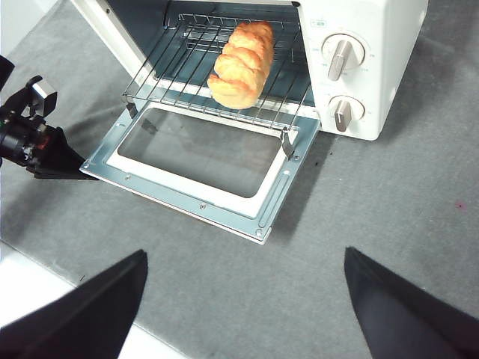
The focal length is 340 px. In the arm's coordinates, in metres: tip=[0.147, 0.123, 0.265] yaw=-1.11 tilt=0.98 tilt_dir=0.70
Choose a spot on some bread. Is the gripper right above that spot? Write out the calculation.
Bread: pixel (243, 65)
Where the gripper would land: (334, 344)
Gap right in the picture ≈ -0.043 m
Gap up in the picture ≈ 0.255 m
Picture right, in the arm's axes = (cos(yaw), sin(yaw)) = (cos(-1.11), sin(-1.11)) = (0.445, -0.896)
Picture up, in the arm's axes = (-sin(yaw), cos(yaw)) = (0.896, 0.445)
Move = gap right × picture right + gap up × picture up = -0.043 × (0.445, -0.896) + 0.255 × (0.896, 0.445) = (0.209, 0.152) m
Target = tip + move = (0.147, 0.123) + (0.209, 0.152) = (0.356, 0.275) m
Distance to move = √(0.209² + 0.152²) = 0.258 m
Lined up (within 0.02 m)? 0.258 ≥ 0.02, so no
